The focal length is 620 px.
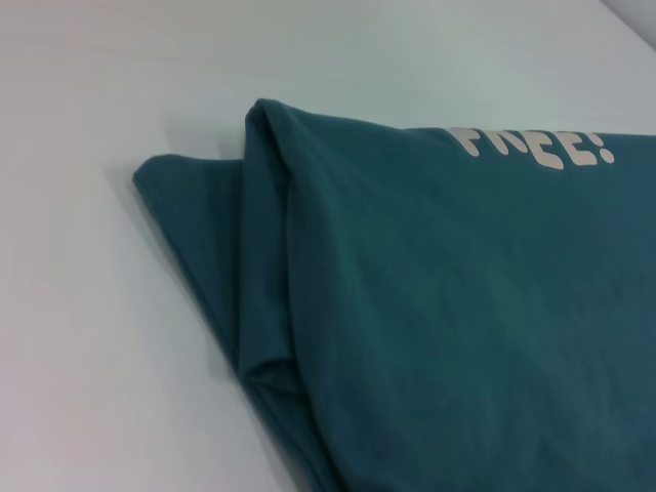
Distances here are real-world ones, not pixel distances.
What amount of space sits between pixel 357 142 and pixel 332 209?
0.08m

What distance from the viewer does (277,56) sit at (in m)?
0.41

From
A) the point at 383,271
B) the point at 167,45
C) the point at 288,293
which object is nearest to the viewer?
the point at 288,293

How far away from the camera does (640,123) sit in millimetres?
648

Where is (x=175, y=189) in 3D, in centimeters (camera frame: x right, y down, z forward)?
(-6.5, -2.8, 28.2)

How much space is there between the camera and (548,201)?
0.43 m

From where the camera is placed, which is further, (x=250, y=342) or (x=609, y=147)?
(x=609, y=147)

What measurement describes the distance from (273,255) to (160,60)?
5.96 inches

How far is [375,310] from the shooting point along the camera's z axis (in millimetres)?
282

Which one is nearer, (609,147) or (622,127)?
(609,147)

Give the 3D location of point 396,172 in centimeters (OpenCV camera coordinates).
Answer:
(4.4, -4.5, 36.2)

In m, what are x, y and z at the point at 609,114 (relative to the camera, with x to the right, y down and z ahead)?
(0.286, -0.135, 0.626)

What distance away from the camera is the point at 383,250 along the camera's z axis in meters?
0.32

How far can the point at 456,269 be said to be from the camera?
332mm

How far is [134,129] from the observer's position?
0.996 feet

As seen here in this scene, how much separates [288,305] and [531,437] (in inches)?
4.72

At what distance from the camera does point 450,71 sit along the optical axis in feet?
1.71

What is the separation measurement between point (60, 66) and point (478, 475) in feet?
0.88

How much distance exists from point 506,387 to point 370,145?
0.513 ft

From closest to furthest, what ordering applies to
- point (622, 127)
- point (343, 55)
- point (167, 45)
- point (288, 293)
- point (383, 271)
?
point (288, 293), point (383, 271), point (167, 45), point (343, 55), point (622, 127)

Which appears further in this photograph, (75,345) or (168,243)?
(168,243)

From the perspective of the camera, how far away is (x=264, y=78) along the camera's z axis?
15.25 inches

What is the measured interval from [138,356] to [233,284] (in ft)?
0.17
